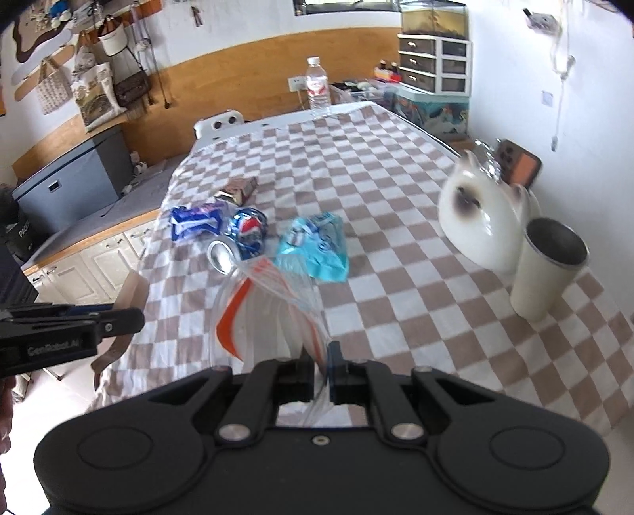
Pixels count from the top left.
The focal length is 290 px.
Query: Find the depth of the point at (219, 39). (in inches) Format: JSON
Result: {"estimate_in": 43.5}
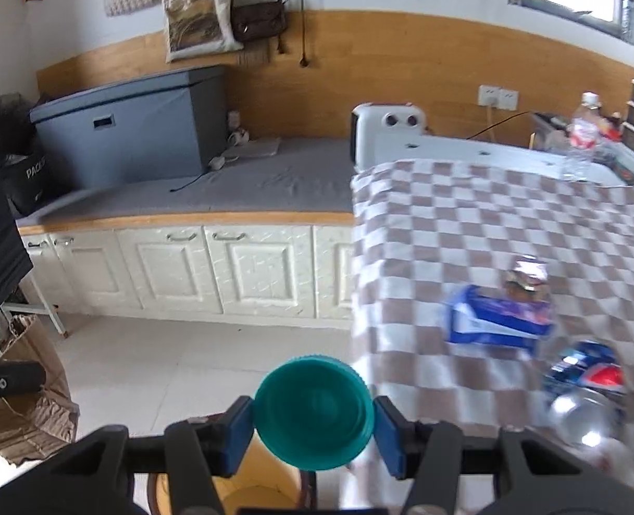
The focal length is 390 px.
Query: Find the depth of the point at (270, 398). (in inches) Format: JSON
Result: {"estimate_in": 5.1}
